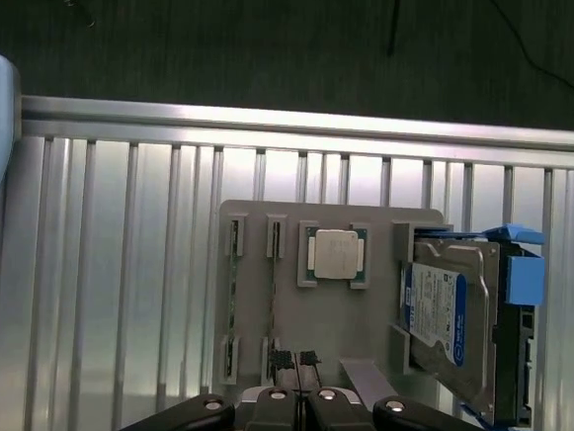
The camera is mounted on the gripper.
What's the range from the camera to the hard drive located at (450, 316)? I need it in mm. approx. 264 millimetres
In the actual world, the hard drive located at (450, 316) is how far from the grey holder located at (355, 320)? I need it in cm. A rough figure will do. approx. 11 centimetres
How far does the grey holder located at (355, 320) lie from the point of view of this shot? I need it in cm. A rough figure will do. approx. 36 centimetres
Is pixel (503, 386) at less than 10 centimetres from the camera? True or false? false
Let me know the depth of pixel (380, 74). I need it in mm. approx. 1246 millimetres
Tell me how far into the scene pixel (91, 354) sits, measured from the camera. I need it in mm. approx. 350 millimetres
